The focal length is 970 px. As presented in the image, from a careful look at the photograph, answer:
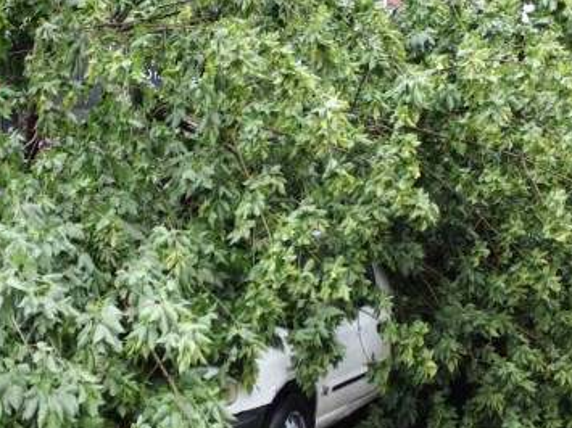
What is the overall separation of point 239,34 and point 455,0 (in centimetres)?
252

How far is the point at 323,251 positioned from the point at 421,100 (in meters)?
1.10

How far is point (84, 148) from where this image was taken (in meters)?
6.27

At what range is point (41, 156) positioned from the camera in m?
6.28

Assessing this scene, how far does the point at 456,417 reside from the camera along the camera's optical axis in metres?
7.18

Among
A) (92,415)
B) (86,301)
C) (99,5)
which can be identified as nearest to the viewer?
(92,415)

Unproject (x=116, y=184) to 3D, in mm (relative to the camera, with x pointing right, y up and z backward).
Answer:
(-1084, 191, -6196)

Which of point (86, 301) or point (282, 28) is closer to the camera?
point (86, 301)

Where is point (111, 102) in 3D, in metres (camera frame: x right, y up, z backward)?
(-1.12, 0.72, -6.24)

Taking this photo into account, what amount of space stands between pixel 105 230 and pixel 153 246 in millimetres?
343

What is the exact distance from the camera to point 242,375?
540 cm

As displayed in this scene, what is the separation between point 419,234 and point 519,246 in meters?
0.71

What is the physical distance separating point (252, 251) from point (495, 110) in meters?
1.71

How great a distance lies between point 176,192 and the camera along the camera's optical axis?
20.0ft

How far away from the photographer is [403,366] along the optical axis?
678 cm

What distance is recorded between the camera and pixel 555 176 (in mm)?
6595

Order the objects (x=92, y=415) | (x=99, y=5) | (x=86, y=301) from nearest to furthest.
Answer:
(x=92, y=415)
(x=86, y=301)
(x=99, y=5)

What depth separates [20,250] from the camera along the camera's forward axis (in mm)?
4837

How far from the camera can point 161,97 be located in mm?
6390

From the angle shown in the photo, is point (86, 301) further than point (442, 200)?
No

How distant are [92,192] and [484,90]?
2.53 metres

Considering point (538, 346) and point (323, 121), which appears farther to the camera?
point (538, 346)

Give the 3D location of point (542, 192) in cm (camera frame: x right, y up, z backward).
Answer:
(175, 15, -674)
